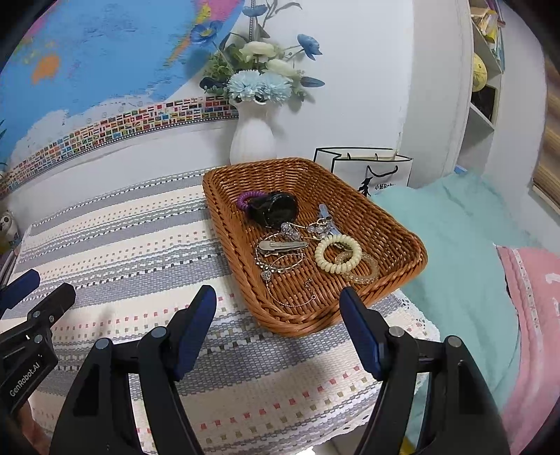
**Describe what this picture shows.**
A woven basket of jewellery and accessories sits on a striped cloth, with a vase of flowers behind it and black gripper fingers in the foreground.

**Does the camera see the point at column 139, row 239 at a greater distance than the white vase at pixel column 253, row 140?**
no

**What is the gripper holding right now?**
Nothing.

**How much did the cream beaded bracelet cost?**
Can't tell from the photo.

